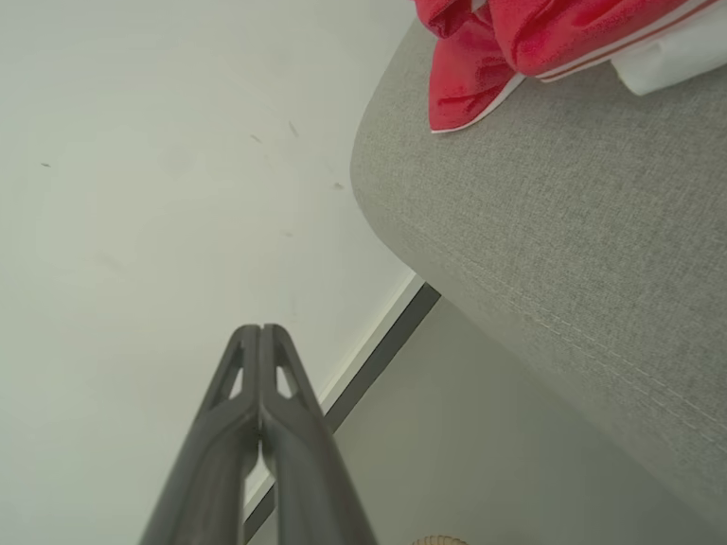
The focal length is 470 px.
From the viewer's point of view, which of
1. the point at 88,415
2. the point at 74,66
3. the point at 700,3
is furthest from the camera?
the point at 88,415

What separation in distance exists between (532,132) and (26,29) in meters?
0.519

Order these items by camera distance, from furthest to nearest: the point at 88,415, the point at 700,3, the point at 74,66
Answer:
the point at 88,415, the point at 74,66, the point at 700,3

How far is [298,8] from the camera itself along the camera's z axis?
542mm

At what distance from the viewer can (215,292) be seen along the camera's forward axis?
2.105 feet

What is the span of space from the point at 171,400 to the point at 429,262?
53.2 centimetres

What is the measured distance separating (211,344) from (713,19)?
631 mm

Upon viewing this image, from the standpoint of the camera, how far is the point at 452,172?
1.004 ft

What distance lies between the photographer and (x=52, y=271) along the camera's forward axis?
552 mm

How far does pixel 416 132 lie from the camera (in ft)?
1.174

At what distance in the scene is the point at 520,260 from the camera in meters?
0.250

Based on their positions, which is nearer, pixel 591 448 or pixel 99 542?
pixel 591 448

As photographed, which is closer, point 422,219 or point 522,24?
point 522,24

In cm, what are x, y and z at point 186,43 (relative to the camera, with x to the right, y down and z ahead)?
(-20.0, -25.9, 51.5)

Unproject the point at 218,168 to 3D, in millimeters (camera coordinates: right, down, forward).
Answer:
(-186, -134, 578)

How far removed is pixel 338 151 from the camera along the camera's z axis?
0.622 m

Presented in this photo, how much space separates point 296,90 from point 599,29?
0.447 metres

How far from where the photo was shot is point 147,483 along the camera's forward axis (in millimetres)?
737

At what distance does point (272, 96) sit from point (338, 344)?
38.4 cm

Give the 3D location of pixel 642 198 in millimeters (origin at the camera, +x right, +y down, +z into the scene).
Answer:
(105, -28, 198)

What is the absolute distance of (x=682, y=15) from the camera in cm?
17.9

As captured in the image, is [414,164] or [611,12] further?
[414,164]

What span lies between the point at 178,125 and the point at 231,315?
0.888 feet
